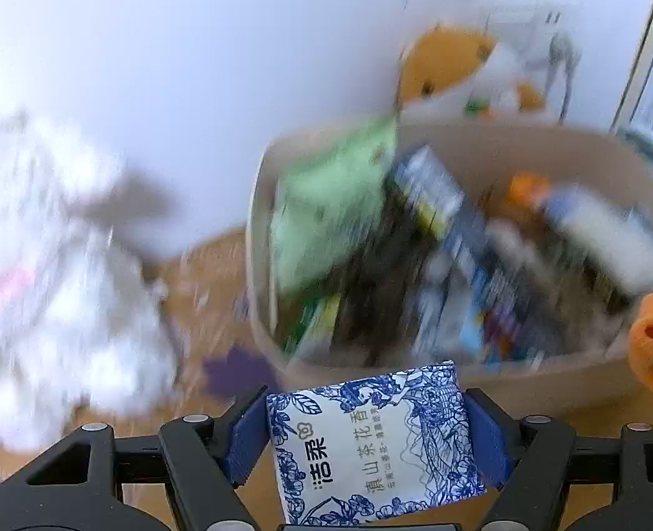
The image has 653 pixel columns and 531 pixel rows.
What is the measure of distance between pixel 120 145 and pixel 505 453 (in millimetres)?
329

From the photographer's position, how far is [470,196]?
1.173ft

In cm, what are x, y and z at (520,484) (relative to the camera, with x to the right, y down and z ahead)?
(3.5, 4.0, 7.3)

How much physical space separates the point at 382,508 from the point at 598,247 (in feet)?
0.724

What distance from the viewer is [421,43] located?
0.352 meters

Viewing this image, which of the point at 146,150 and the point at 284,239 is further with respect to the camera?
the point at 146,150

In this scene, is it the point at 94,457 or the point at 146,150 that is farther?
the point at 146,150

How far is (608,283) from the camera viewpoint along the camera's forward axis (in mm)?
256

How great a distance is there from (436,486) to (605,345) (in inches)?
8.26

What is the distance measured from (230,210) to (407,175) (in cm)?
23.2

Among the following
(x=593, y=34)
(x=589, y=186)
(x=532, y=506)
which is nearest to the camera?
(x=532, y=506)

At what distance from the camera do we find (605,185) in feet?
1.084

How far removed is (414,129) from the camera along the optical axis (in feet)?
1.039

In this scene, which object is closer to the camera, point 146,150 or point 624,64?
point 146,150

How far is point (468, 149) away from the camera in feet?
1.082

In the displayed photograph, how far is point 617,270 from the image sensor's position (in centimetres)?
24.5

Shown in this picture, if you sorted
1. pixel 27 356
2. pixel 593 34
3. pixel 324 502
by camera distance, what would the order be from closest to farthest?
pixel 324 502 < pixel 27 356 < pixel 593 34

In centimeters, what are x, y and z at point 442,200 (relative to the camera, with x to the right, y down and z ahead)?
(5.7, -3.3, 22.7)

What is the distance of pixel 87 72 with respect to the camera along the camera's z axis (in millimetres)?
270

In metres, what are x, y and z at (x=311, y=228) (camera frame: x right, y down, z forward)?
(-0.009, -0.021, 0.261)

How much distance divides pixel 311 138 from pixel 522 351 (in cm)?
19.3

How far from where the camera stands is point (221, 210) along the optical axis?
1.363 ft

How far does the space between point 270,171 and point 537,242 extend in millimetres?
185
